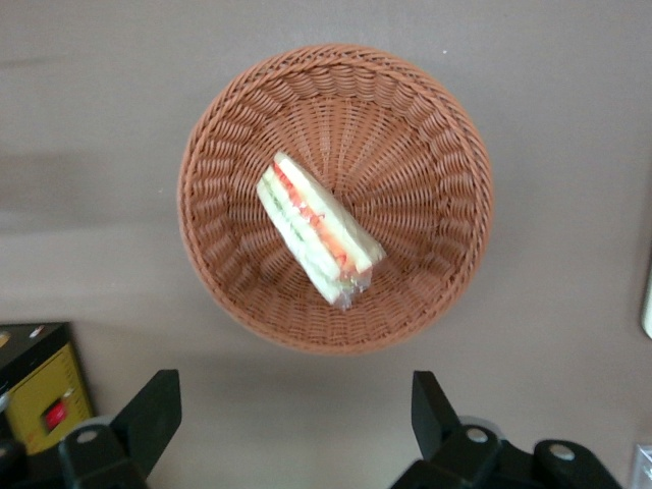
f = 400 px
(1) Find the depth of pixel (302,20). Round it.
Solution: 37 cm, roughly.
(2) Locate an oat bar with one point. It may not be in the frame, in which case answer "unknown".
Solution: unknown
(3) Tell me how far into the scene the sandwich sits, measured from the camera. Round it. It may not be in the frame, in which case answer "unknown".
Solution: The sandwich sits about 32 cm away.
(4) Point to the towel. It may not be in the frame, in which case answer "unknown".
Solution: unknown
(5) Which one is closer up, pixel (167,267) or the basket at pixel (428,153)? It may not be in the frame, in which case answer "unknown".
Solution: It's the basket at pixel (428,153).
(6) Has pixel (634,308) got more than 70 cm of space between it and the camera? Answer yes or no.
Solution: No.
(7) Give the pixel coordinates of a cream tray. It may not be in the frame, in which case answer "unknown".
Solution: unknown
